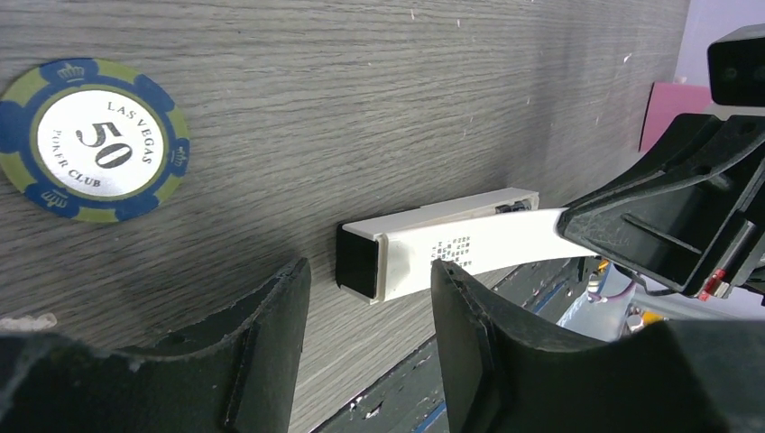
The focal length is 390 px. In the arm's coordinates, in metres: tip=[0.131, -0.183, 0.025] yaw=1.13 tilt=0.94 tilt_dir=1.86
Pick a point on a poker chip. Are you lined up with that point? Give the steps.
Poker chip: pixel (94, 134)
Going straight down, the gripper lands at: (368, 262)
Error right in the image ≈ -0.077 m
Error up in the image ≈ 0.053 m
Image right, in the arm's axes = (cos(yaw), sin(yaw)) = (cos(1.13), sin(1.13)) = (0.427, 0.904)
Image up, in the arm's axes = (-sin(yaw), cos(yaw)) = (-0.904, 0.427)
Move = error right × image right + error up × image up = -0.077 × (0.427, 0.904) + 0.053 × (-0.904, 0.427) = (-0.081, -0.047) m
New position = tip + move = (0.131, -0.183) + (-0.081, -0.047) = (0.050, -0.230) m
Length of the move = √((-0.081)² + (-0.047)²) = 0.094 m
Lined up (within 0.02 m)? 0.094 ≥ 0.02, so no
